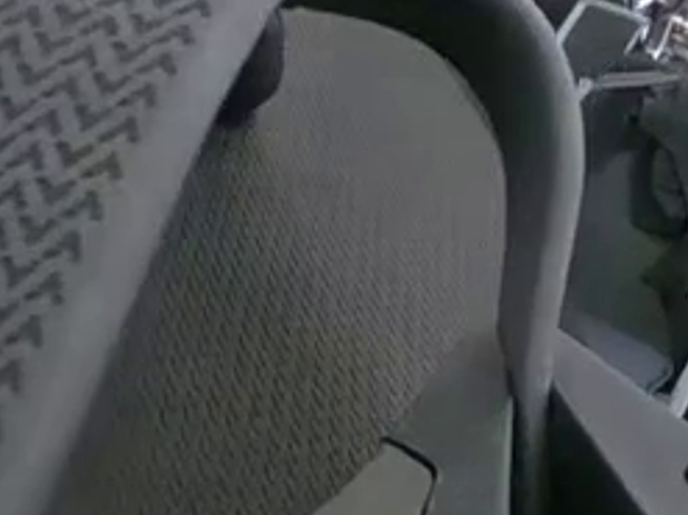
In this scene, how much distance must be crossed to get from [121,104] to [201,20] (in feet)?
0.035

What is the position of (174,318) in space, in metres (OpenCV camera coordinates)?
(-0.022, 0.008, 0.121)

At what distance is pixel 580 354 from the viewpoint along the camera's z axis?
3.72 inches

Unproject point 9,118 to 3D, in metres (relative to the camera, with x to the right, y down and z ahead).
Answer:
(-0.030, -0.013, 0.083)

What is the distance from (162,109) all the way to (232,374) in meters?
0.048

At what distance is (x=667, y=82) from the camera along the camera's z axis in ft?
6.210

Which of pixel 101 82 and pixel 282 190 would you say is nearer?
pixel 101 82

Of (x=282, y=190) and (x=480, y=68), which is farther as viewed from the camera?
(x=282, y=190)

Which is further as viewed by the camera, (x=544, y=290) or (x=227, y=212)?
(x=227, y=212)

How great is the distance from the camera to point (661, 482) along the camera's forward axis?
66 millimetres

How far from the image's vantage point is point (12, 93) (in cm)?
8.4

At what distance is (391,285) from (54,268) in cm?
5.2

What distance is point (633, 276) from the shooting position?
6.244 ft

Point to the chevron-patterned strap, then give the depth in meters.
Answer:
(62,235), 0.080 meters

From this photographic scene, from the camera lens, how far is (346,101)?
128 millimetres

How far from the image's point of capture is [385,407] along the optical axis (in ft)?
0.380

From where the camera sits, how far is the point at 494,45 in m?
0.095

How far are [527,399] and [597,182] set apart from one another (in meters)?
1.956
